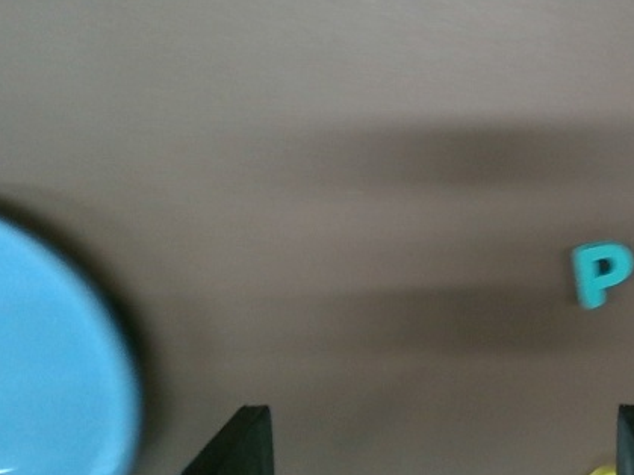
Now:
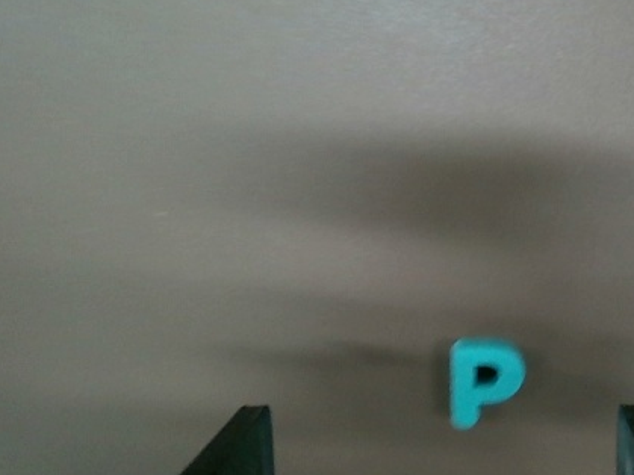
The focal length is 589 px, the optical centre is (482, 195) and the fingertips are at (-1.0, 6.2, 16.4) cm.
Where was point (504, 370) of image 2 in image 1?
[617, 261]
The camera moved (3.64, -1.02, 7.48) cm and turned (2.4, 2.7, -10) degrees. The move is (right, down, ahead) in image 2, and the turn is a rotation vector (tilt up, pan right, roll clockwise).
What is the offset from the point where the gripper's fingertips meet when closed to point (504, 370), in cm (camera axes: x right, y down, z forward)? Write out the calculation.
Same point in image 1: (617, 261)
Lens distortion: small
Corrected for the turn = (617, 261) rotated by (-2.4, -2.7, 10) degrees = (573, 305)
Parallax in x = 573 - 504 = 69 px
Pixels from centre = 573 - 482 = 91 px
Depth = (focal length * move right - pixels from centre * move ahead) / parallax = (589 * 3.64 - 91 * 7.48) / 69 = (2143.96 - 680.68) / 69 = 1463.28 / 69 = 21.2 cm
Right of the camera = (x - centre x) * depth / focal length = (504 - 482) * 21.2 / 589 = 0.8 cm
Down from the camera = (y - centre y) * depth / focal length = (370 - 195) * 21.2 / 589 = 6.3 cm
Offset = (right, down, depth) - fingertips = (0.8, 6.3, 21.2) - (-1.0, 6.2, 16.4) = (1.8, 0.1, 4.8) cm
Between the fingers? no
